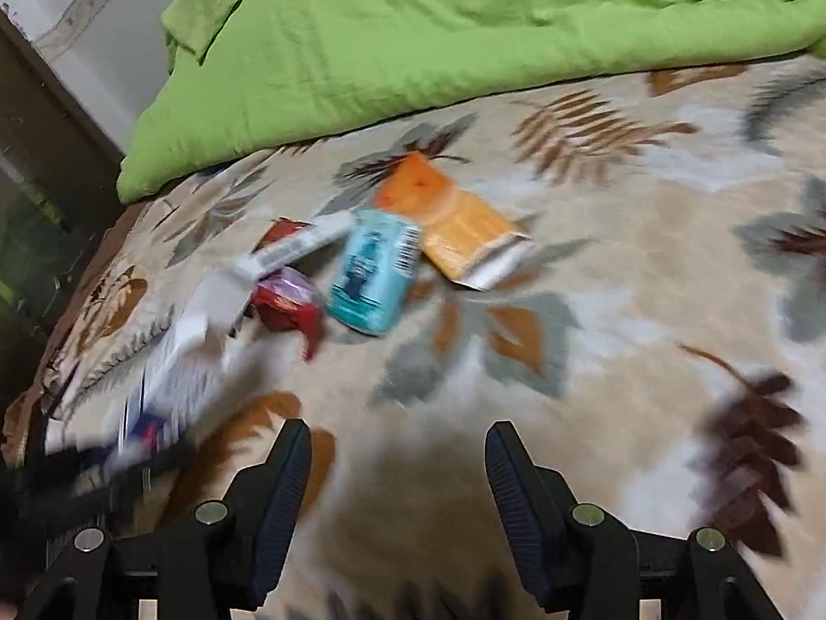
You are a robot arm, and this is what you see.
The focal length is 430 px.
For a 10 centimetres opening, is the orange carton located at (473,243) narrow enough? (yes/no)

yes

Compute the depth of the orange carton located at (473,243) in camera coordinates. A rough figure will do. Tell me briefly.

From the viewpoint of this photo, the orange carton located at (473,243) is 25 centimetres away.

